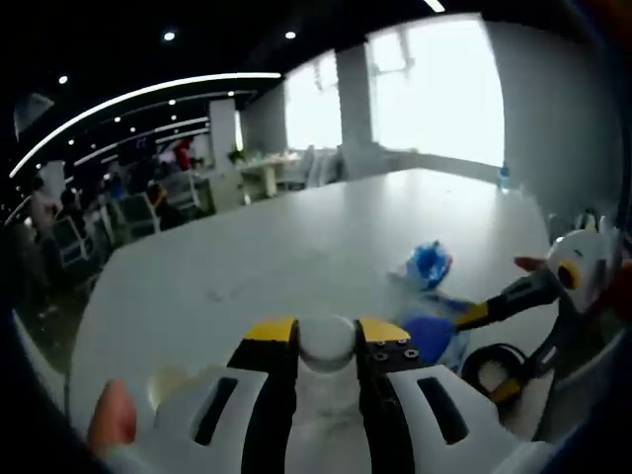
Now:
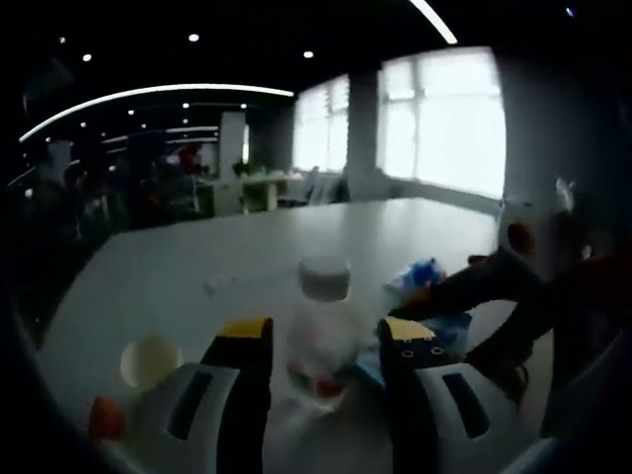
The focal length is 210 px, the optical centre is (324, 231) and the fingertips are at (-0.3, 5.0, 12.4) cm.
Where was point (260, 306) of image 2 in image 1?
[272, 306]
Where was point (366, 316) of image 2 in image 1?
[373, 308]
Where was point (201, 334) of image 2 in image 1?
[218, 344]
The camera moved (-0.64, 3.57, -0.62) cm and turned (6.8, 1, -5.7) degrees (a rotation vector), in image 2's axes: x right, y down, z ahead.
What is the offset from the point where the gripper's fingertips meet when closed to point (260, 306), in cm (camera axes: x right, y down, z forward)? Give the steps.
Same point in image 1: (272, 306)
Lens distortion: small
Corrected for the turn = (272, 306) rotated by (-6.8, -1, 5.7) degrees = (256, 330)
Parallax in y = 330 - 306 = 24 px
Pixels from centre = 330 - 231 = 99 px
Depth = (focal length · move down - pixels from centre · move ahead) / parallax = (210 · 3.57 - 99 · (-0.62)) / 24 = (749.7 - (-61.38)) / 24 = 811.08 / 24 = 33.8 cm
Right of the camera ≈ -11.2 cm
Down from the camera ≈ 13.1 cm
From the fingertips = (right, down, depth) - fingertips = (-11.2, 13.1, 33.8) - (-0.3, 5.0, 12.4) = (-10.9, 8.1, 21.4) cm
Between the fingers? no
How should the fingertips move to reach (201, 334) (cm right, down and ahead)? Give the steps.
Same point in image 1: (218, 344)
Lens distortion: noticeable, but triangulation still works here
Corrected for the turn = (218, 344) rotated by (-6.8, -1, 5.7) degrees = (192, 367)
Parallax in y = 367 - 334 = 33 px
Pixels from centre = 367 - 231 = 136 px
Depth = (focal length · move down - pixels from centre · move ahead) / parallax = (210 · 3.57 - 136 · (-0.62)) / 33 = (749.7 - (-84.32)) / 33 = 834.02 / 33 = 25.3 cm
Right of the camera ≈ -18.8 cm
Down from the camera ≈ 15.7 cm
From the fingertips = (right, down, depth) - fingertips = (-18.8, 15.7, 25.3) - (-0.3, 5.0, 12.4) = (-18.5, 10.7, 12.9) cm
Between the fingers? no
